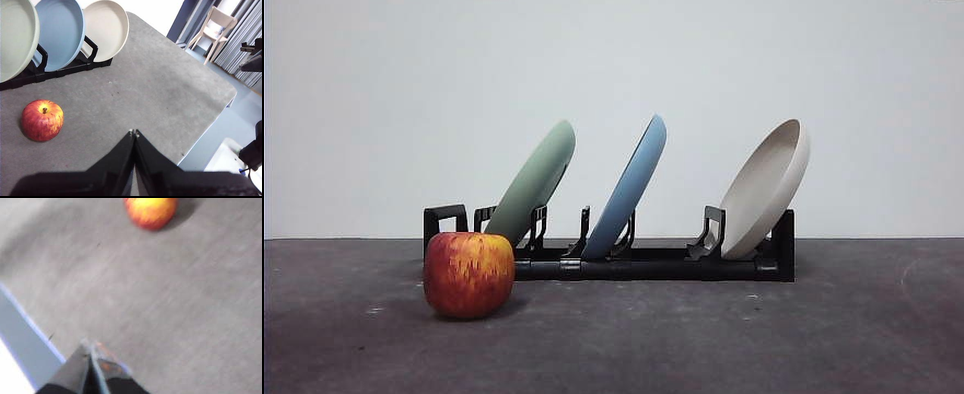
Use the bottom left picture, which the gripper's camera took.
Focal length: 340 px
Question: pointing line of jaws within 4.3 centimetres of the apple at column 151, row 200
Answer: No.

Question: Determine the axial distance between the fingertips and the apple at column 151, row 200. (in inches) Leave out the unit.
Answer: 13.1

